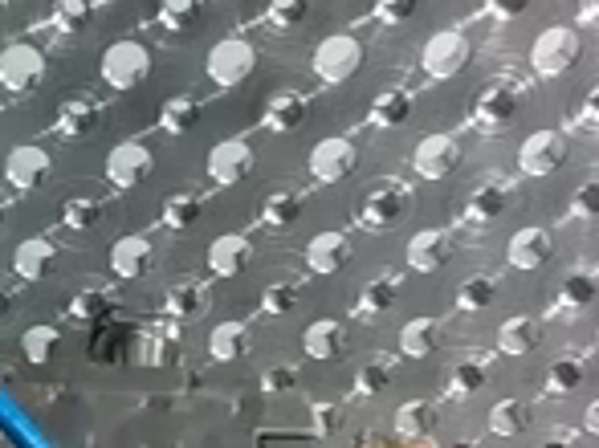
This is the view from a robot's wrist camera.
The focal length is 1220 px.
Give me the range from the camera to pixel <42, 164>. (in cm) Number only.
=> 25.0
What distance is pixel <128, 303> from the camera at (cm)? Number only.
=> 26.4
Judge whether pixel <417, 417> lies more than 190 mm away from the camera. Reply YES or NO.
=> YES
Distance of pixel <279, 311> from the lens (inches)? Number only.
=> 10.6
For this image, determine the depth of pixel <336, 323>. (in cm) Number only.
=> 27.1
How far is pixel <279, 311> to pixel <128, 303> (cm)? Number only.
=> 3.3
